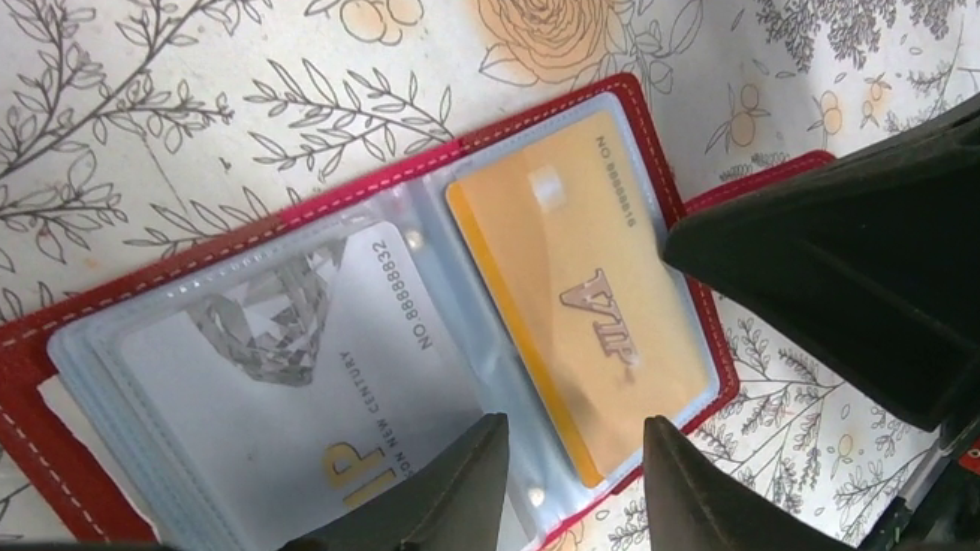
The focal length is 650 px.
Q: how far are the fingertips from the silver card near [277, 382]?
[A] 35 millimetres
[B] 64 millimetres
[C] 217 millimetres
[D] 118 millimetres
B
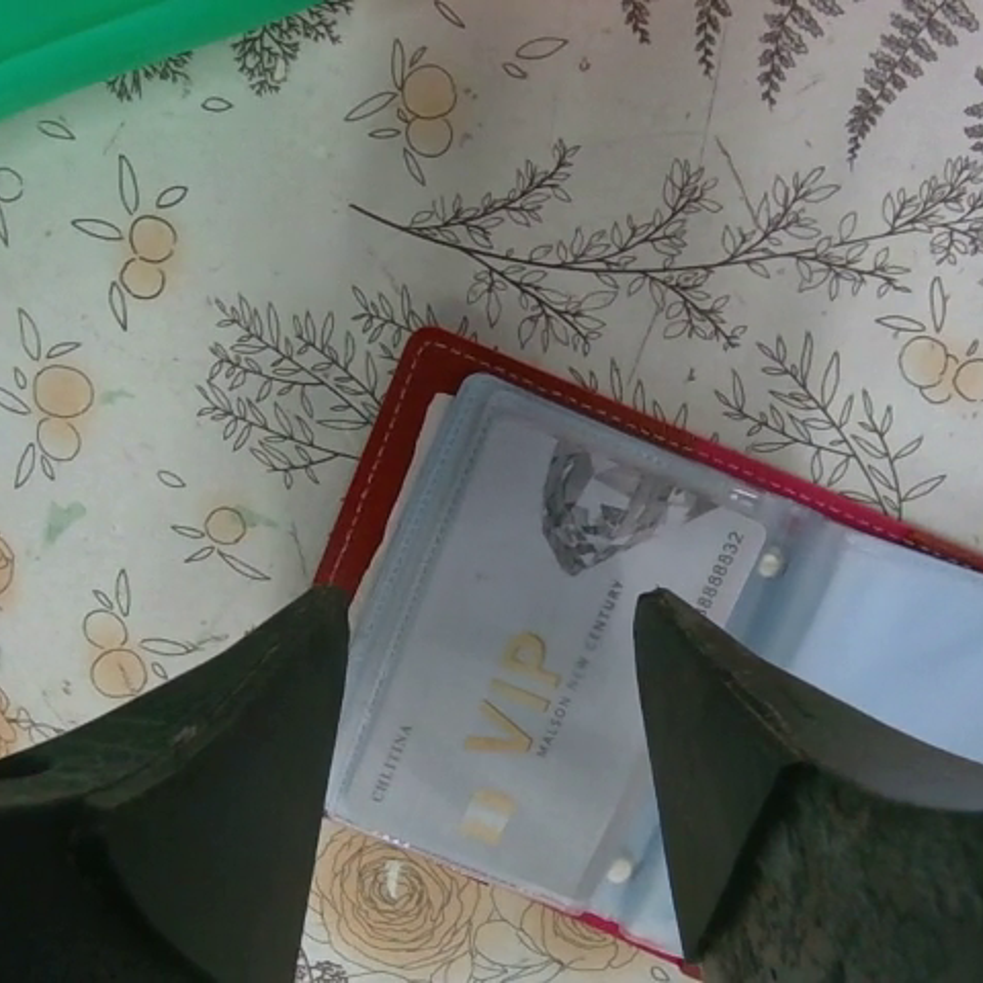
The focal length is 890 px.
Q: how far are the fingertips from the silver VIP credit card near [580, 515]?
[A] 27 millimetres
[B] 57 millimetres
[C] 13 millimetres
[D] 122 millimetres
A
